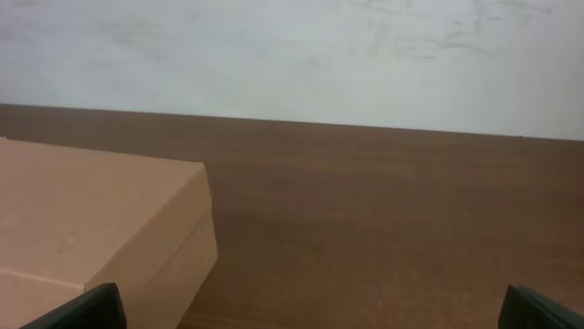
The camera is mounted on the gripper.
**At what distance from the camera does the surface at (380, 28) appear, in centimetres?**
Depth: 54.3 cm.

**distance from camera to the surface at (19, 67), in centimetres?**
I'd say 68.8 cm.

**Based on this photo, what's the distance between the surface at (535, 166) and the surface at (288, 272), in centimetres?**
37.1 cm or so.

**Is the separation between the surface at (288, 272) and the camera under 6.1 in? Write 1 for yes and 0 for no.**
0

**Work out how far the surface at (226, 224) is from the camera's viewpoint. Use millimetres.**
About 404 mm from the camera.

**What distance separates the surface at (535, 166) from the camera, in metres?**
Maybe 0.498 m.

